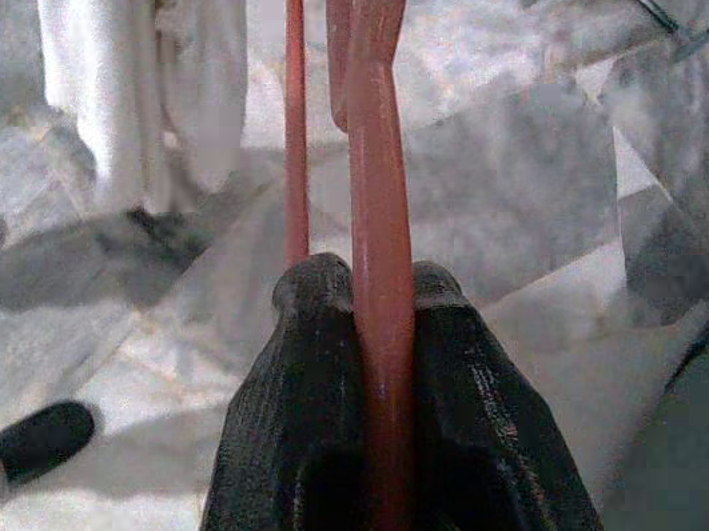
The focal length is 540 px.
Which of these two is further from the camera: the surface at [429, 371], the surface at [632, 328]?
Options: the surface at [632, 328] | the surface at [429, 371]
the surface at [632, 328]
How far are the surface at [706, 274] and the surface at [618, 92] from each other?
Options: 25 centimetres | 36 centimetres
36 centimetres
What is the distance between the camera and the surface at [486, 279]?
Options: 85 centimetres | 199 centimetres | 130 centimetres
85 centimetres
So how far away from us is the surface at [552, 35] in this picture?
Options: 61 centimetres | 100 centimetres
100 centimetres
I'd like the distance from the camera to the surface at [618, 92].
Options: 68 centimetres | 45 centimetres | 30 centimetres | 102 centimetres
102 centimetres
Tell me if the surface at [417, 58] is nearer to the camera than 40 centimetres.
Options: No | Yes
No
